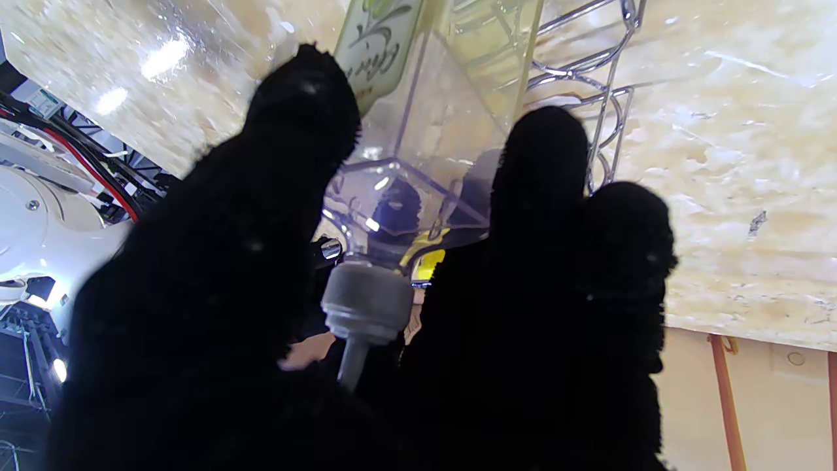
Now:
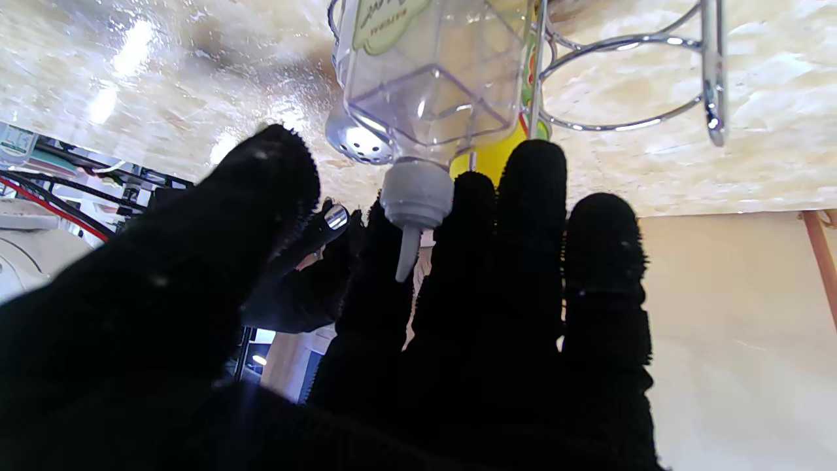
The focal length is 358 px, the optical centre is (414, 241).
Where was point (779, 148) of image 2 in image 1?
[685, 269]
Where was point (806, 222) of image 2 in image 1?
[712, 344]
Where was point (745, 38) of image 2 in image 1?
[655, 177]
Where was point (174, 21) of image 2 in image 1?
[251, 55]
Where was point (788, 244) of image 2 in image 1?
[696, 361]
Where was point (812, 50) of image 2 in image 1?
[699, 196]
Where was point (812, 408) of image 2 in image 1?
out of view
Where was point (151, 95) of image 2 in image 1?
[198, 101]
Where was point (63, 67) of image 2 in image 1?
[133, 59]
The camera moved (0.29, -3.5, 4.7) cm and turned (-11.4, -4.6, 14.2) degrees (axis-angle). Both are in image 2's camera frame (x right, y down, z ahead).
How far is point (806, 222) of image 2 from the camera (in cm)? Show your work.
Same point in image 1: (712, 344)
Lens distortion: too large to triangulate
Depth ≈ 36.5 cm
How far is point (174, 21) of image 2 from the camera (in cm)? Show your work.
Same point in image 1: (251, 55)
Lens distortion: small
With the camera's turn undone = (251, 55) rotated by (11.4, 4.6, -14.2) degrees = (215, 13)
Parallax in x = 215 − 174 = 41 px
Pixels from centre = 215 − 414 = -199 px
Depth = (focal length × move right − pixels from centre × move ahead) ÷ parallax = (358 × 0.29 − (-199) × 4.7) ÷ 41 = (103.82 − (-935.3)) ÷ 41 = 1039.12 ÷ 41 = 25.3 cm
